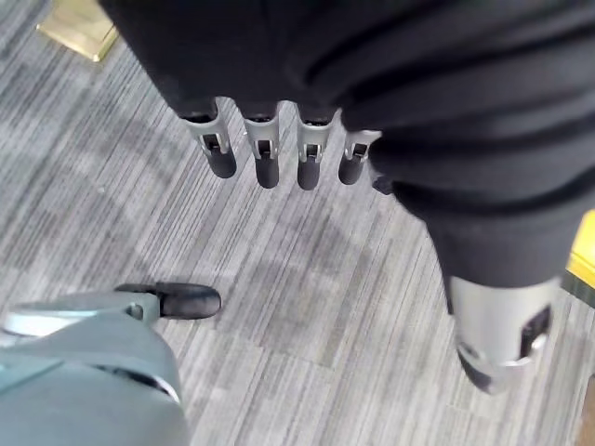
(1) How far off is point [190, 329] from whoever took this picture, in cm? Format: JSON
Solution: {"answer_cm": 57.3}
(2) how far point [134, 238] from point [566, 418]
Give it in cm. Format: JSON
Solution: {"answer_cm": 134.7}
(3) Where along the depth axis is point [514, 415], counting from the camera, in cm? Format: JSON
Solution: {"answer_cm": 84.0}
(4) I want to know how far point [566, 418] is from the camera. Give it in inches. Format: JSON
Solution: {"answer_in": 35.9}
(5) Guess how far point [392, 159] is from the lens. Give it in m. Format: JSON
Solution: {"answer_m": 0.066}
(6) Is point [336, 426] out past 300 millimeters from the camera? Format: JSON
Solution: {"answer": true}
